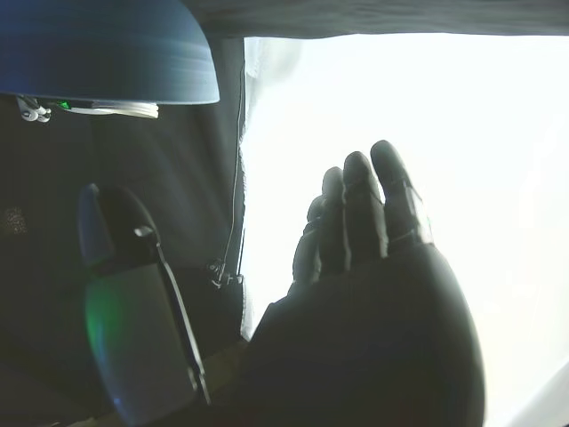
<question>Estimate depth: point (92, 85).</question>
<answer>12.9 cm</answer>
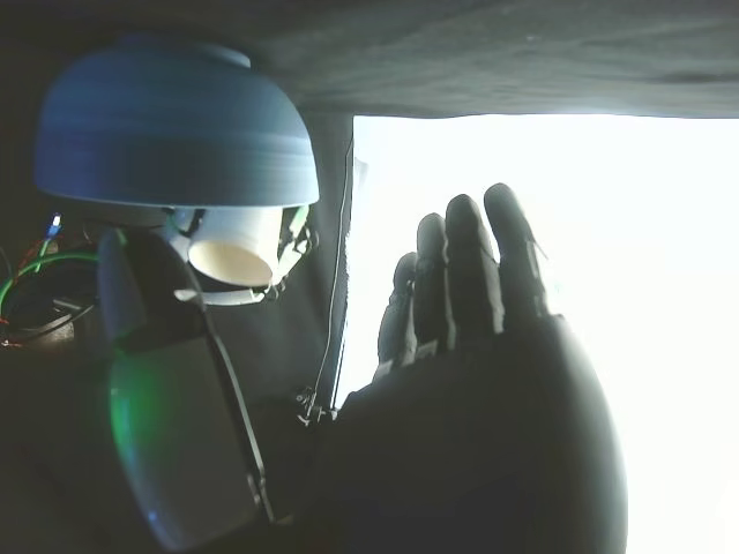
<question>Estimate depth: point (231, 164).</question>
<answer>15.1 cm</answer>
